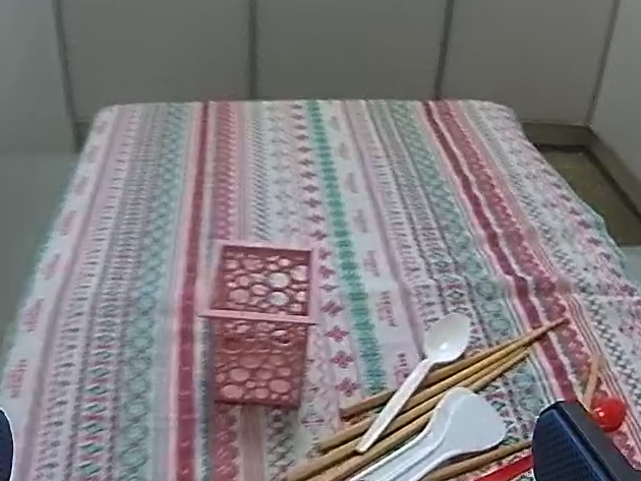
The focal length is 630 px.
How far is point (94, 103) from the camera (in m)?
1.311
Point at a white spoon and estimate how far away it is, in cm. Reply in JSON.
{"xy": [450, 333], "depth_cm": 51.4}
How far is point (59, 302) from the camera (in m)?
0.544
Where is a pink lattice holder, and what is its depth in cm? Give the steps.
Position in the image: (264, 282)
Edge pixels: (251, 404), (263, 244)
Span in pixels = √((263 − 251)² + (404 − 244)²) = 160 px
True span ≈ 12.2 cm
Depth = focal length × true span ÷ span in pixels = 630 × 12.2 ÷ 160 = 48.0 cm
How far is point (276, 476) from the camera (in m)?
0.418
